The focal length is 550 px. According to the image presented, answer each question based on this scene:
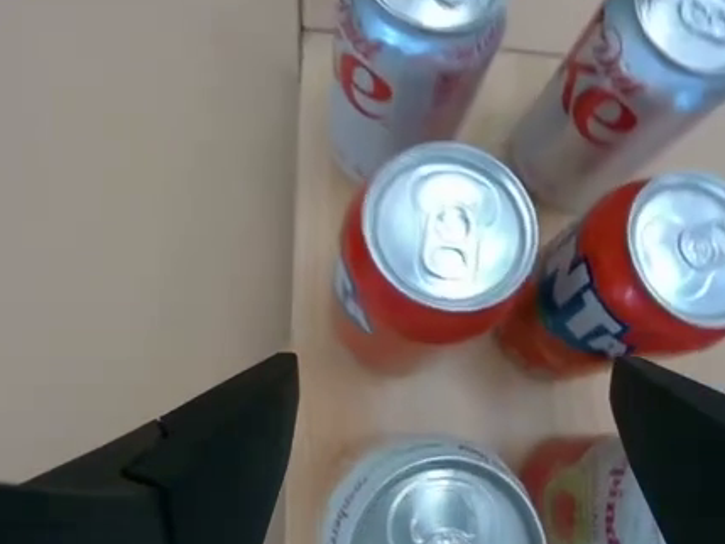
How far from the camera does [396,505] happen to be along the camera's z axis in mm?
147

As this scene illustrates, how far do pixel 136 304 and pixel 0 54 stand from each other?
7.18 inches

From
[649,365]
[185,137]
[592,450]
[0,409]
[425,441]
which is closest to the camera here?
[649,365]

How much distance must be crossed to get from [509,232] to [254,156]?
0.734ft

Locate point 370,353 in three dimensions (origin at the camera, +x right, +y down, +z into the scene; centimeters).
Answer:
(0.4, 3.5, 23.4)

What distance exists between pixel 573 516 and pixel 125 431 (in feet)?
0.74

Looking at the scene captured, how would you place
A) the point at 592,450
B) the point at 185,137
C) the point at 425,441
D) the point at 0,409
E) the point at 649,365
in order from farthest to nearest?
1. the point at 185,137
2. the point at 0,409
3. the point at 592,450
4. the point at 425,441
5. the point at 649,365

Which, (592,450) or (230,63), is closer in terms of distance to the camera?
(592,450)

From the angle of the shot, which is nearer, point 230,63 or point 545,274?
point 545,274

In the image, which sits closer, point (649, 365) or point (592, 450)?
point (649, 365)

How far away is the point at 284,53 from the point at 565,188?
21.1cm

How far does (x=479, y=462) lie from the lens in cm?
14.7

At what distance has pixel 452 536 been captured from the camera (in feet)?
0.47

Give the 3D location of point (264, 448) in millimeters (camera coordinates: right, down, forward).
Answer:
(-15, 28, 88)

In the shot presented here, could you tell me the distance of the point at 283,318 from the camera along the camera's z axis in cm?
32.2

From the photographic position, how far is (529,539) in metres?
0.14

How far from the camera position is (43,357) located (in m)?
0.30

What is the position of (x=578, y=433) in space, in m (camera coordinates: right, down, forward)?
(0.110, 0.082, 0.267)

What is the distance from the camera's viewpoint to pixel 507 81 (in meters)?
0.33

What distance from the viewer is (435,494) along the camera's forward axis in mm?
147

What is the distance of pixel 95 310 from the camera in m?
0.31

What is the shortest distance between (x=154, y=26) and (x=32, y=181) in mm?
128

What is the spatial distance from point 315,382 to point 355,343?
42mm
